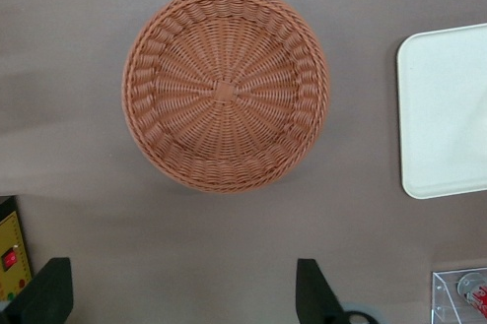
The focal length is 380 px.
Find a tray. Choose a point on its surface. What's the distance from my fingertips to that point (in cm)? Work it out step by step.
Where the fingertips would meet: pixel (187, 264), depth ≈ 16.3 cm
Tray: pixel (451, 68), depth ≈ 58.5 cm
Ahead = object depth - fingertip depth = 58.5 - 16.3 = 42.2 cm
Right of the fingertips ≈ 37.5 cm
Down from the fingertips ≈ -16.6 cm
Distance = √(ahead² + right² + down²) = √(42.2² + 37.5² + (-16.6)²) = 58.8 cm
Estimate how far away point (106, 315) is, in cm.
68.4
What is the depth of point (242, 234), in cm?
64.8
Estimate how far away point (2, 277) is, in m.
0.579
